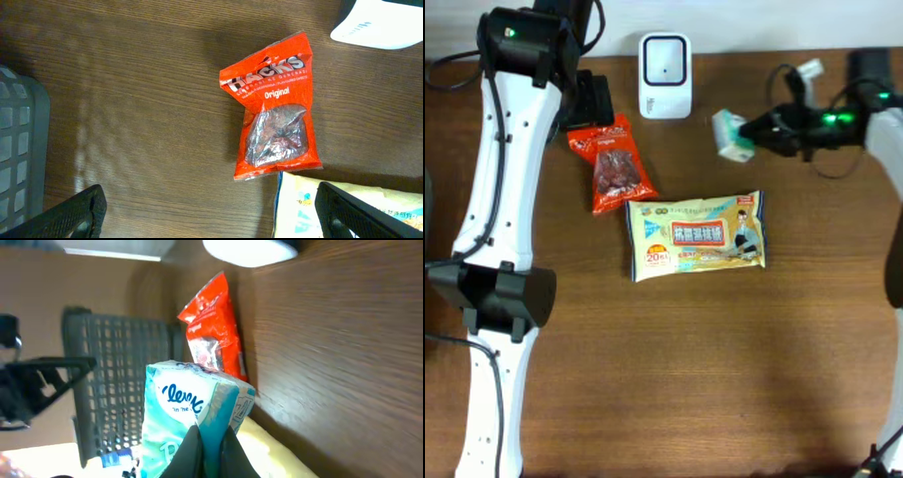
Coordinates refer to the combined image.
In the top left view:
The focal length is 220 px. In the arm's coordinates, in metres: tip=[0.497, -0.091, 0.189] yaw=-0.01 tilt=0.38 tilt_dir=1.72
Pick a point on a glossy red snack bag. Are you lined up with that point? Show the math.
Glossy red snack bag: pixel (274, 108)
Spot straight below the gripper: (220, 132)
Error right in the picture ≈ 0.059 m
Error up in the picture ≈ 0.035 m
Picture right, in the arm's axes = (cos(yaw), sin(yaw)) = (cos(-0.01), sin(-0.01)) = (1.000, -0.010)
Picture up, in the arm's axes = (-sin(yaw), cos(yaw)) = (0.010, 1.000)
Move = error right * picture right + error up * picture up = 0.059 * (1.000, -0.010) + 0.035 * (0.010, 1.000) = (0.059, 0.034) m
Goal = tip + move = (0.497, -0.091) + (0.059, 0.034) = (0.556, -0.057) m
Length of the move = sqrt(0.059^2 + 0.034^2) = 0.068 m
Lined up (within 0.02 m)? 0.068 >= 0.02, so no
